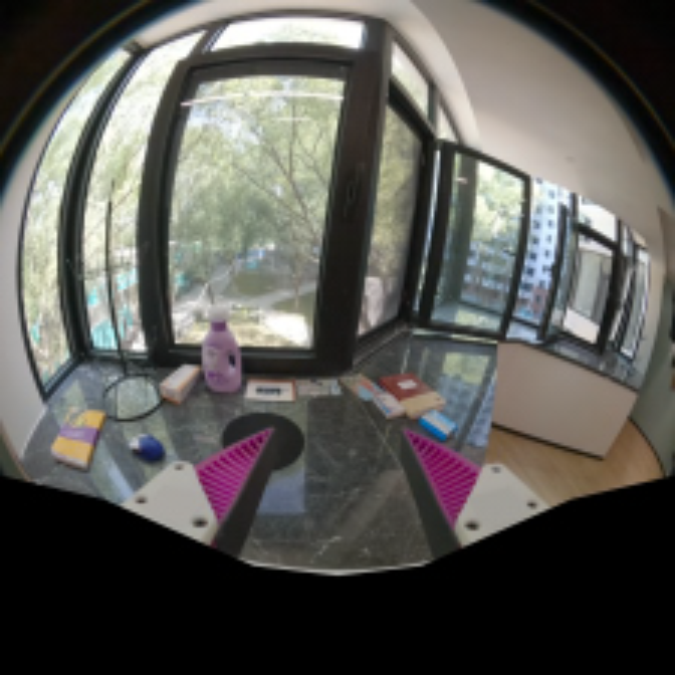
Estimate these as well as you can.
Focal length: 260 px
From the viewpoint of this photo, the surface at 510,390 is 1.869 metres away.
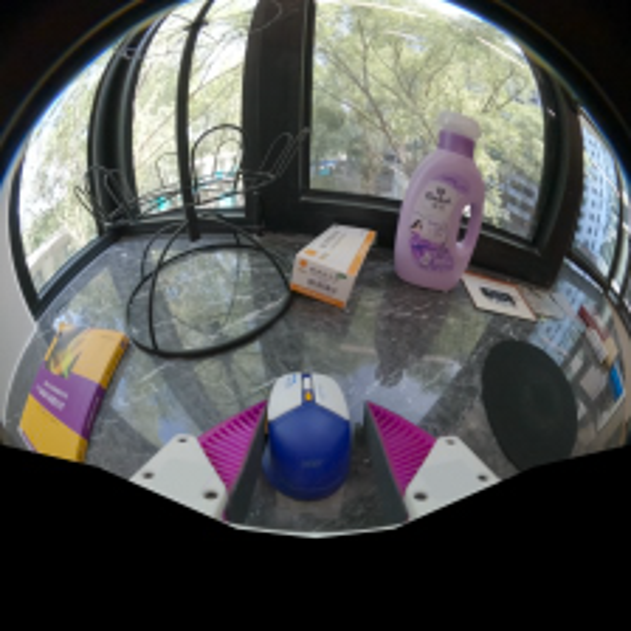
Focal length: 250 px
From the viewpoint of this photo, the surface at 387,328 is 0.284 metres away.
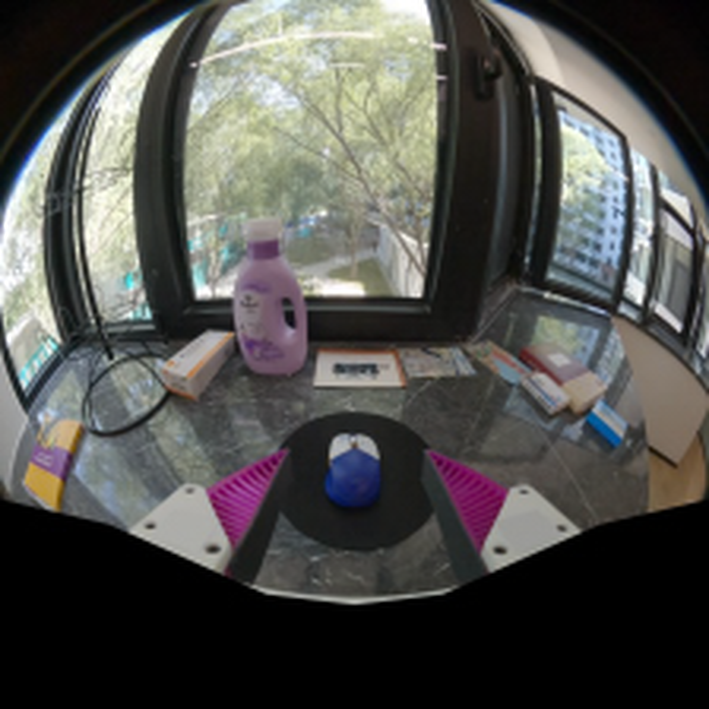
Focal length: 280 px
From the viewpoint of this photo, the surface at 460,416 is 0.422 metres away.
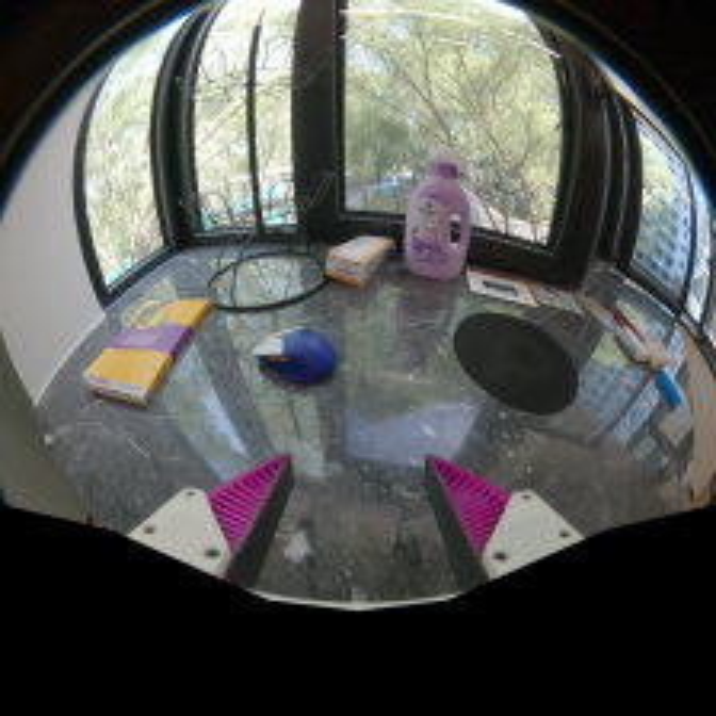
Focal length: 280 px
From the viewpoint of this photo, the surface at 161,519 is 0.069 metres away.
